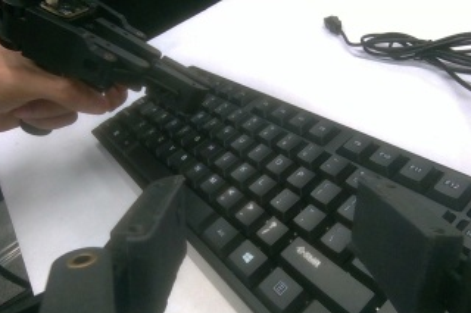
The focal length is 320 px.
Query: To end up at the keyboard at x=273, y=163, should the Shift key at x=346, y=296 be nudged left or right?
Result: left
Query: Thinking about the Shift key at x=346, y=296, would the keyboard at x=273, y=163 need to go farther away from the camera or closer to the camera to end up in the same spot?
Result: closer
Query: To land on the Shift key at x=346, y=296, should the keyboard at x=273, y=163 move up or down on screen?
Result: down
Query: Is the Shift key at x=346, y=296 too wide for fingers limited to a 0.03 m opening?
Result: no
